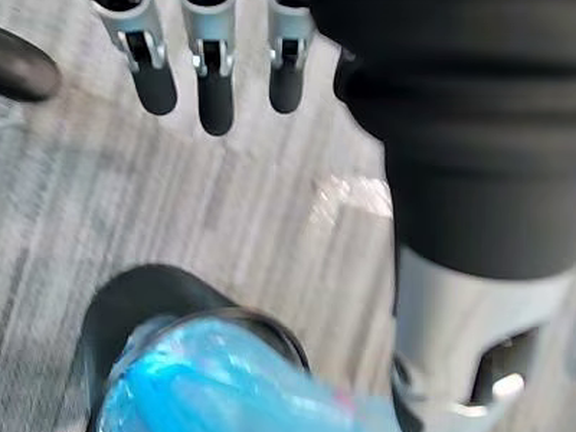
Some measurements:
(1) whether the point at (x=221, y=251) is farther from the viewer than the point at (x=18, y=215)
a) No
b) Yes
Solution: b
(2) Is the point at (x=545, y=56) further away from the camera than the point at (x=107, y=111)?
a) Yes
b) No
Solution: b
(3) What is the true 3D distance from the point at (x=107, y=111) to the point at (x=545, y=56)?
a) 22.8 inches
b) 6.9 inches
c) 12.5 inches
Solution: a
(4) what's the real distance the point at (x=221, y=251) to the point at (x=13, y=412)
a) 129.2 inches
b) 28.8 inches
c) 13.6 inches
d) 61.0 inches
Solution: c
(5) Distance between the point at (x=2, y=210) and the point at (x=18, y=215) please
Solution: 0.7 inches
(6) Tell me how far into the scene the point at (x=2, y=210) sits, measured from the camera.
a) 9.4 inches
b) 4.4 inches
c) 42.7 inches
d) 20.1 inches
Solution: d
